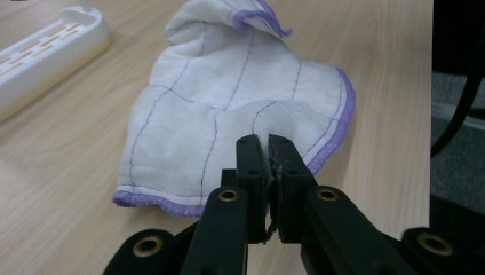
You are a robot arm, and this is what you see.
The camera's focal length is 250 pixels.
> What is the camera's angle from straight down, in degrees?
38 degrees
